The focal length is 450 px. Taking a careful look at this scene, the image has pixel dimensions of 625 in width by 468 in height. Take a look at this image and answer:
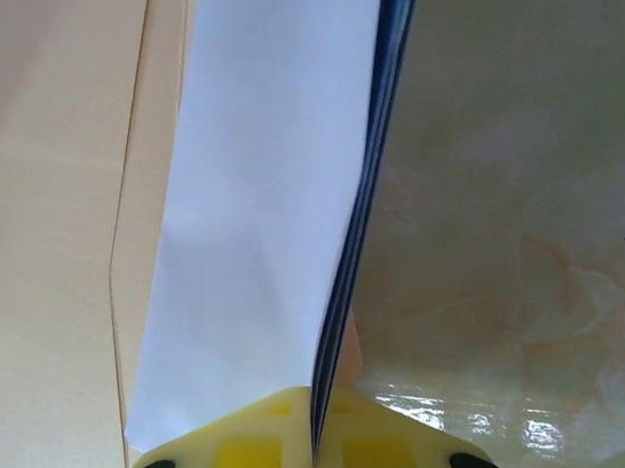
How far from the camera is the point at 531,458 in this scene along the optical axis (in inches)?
4.06

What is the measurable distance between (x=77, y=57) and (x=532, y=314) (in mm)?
128

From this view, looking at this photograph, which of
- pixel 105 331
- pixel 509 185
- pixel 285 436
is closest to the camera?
pixel 285 436

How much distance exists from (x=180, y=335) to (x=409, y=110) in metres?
0.081

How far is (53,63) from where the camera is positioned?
4.62 inches

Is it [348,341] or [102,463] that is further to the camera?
[102,463]

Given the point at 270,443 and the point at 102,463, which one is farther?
the point at 102,463

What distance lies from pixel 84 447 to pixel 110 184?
86 mm

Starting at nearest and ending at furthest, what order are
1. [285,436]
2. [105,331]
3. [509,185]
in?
[285,436], [509,185], [105,331]

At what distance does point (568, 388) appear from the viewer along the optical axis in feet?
0.323

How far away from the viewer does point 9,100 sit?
4.85 inches

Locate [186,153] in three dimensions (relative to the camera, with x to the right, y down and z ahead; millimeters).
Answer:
(-31, -20, 108)

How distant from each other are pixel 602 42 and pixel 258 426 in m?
0.095

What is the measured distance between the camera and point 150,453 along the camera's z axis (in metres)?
0.066

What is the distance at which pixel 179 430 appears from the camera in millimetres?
124

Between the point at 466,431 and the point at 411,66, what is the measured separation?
85mm

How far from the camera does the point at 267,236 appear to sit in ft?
0.348

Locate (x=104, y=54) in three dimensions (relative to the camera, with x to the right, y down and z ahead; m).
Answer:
(-0.054, -0.046, 0.113)

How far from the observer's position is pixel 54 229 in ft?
0.417

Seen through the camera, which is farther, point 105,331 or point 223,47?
point 105,331

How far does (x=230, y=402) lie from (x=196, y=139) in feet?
0.225

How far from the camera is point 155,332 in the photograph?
12.1 cm

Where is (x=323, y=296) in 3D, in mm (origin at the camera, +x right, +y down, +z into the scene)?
(2, 15, 105)
